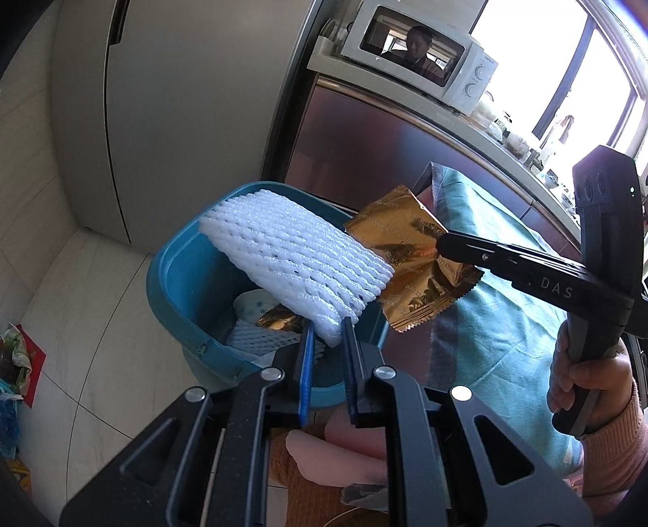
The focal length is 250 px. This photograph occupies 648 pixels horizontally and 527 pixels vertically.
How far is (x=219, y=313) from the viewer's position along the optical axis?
31.9 centimetres

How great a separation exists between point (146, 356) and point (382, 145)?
0.94 m

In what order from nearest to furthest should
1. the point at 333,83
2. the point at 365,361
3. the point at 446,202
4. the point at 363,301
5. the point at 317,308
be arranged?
the point at 365,361, the point at 317,308, the point at 363,301, the point at 446,202, the point at 333,83

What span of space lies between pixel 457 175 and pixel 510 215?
12.6 cm

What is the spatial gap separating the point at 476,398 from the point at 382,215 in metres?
0.16

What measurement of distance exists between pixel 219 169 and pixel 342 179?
315 mm

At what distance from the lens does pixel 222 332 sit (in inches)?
12.58

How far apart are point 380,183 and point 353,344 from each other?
591 mm

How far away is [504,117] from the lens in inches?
32.10

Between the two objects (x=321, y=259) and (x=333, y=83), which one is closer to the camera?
(x=321, y=259)

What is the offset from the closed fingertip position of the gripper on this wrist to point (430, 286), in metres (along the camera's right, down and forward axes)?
(0.074, -0.017, 0.034)

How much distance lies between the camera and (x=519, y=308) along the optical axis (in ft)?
0.62

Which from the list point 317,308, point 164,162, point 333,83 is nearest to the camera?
point 317,308

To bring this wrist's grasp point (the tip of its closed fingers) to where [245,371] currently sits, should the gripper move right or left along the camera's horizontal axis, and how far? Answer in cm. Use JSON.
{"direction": "left", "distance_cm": 4.9}

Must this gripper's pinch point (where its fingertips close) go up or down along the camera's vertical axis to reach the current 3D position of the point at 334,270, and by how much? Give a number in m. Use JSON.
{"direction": "up", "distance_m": 0.030}

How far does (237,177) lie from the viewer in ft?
1.79

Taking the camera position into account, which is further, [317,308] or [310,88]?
[310,88]

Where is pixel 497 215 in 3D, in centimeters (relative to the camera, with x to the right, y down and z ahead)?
(28.2, -7.7, 33.3)

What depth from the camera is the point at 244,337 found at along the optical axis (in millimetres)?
275

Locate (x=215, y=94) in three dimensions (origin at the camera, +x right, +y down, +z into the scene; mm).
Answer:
(-226, -344, 388)

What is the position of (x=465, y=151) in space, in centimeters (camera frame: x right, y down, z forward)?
(34.9, -27.6, 50.5)

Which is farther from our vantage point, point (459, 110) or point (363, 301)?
point (459, 110)

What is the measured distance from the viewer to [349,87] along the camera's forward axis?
0.45 m

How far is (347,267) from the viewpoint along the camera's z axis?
0.476 ft

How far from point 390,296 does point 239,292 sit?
0.812 ft

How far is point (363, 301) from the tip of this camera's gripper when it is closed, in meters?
0.03

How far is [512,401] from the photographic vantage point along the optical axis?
0.398 feet
